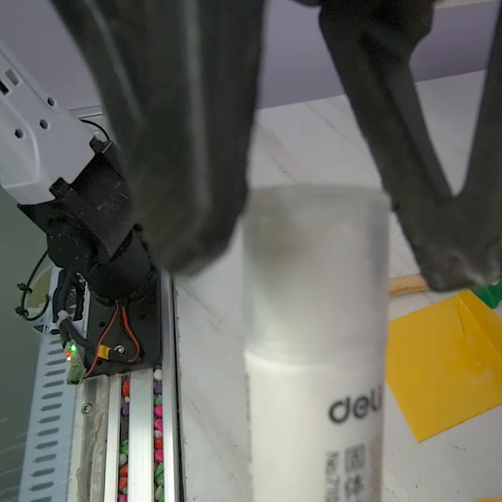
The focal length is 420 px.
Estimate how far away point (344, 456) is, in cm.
6.9
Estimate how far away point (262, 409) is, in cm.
7.0
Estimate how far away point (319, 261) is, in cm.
6.5
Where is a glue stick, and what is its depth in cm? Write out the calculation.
Location: (313, 399)
Opposite edges: (250, 440), (383, 441)
Size in pixels = √((383 - 250)² + (441 - 440)²) = 133 px
Physical size ≈ 2.3 cm
Distance from the camera = focal length · physical size / size in pixels = 420 · 2.3 / 133 = 7.3 cm
